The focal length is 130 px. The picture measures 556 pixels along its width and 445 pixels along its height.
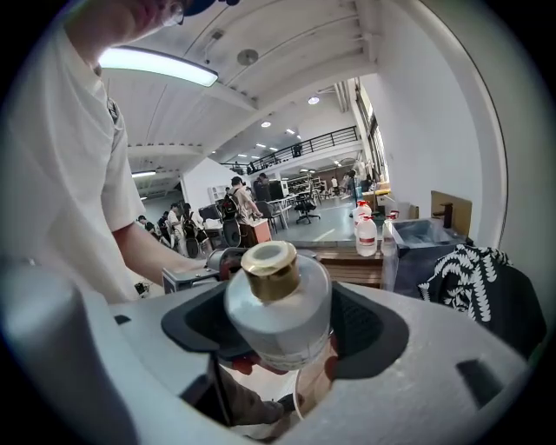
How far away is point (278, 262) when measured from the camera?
0.209 feet

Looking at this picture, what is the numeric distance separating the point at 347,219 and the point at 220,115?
11.576 ft

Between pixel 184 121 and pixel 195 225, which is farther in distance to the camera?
pixel 195 225

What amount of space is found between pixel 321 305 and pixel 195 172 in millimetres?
5435

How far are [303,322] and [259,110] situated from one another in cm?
266.3

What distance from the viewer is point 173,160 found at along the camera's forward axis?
2926mm

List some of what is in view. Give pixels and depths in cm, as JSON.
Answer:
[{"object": "gold cap", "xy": [270, 268], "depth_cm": 6.2}]

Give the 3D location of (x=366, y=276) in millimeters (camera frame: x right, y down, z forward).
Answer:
(1023, 690, 1325)

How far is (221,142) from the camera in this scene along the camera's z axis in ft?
8.567

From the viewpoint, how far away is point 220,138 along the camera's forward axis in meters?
2.584

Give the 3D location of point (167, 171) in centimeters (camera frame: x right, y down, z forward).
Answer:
(-382.8, -160.3, 348.4)

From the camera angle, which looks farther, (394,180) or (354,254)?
(394,180)

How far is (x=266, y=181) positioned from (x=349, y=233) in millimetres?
2503

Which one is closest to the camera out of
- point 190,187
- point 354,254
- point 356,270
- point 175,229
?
point 356,270

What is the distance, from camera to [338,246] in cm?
200.9

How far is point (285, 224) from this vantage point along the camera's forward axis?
3.414m

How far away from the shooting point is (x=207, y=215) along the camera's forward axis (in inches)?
152.74

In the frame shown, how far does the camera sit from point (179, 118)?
158.3 cm
